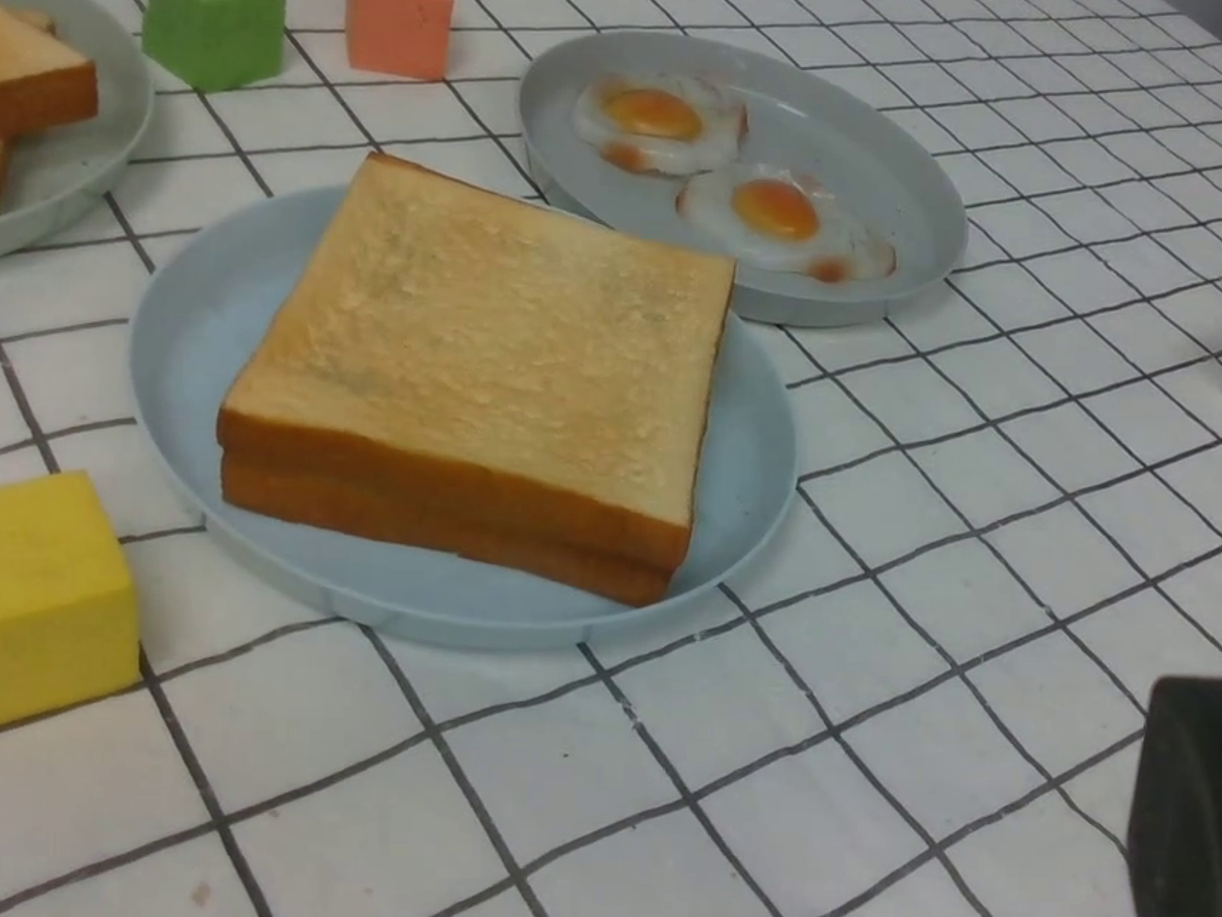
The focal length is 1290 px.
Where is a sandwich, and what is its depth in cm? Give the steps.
Position in the image: (468, 377)
Opposite edges: (271, 321), (705, 428)
Size in the image = sqrt((705 - 271)^2 + (428 - 321)^2) = 447 px
Actual size ≈ 12.0 cm
Distance from the camera = focal length * actual size / size in the image = 1290 * 12.0 / 447 = 34.6 cm
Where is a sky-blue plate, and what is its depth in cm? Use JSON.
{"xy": [183, 346], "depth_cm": 37.1}
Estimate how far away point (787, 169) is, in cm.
58.3
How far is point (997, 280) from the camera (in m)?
0.599
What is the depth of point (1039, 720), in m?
0.386
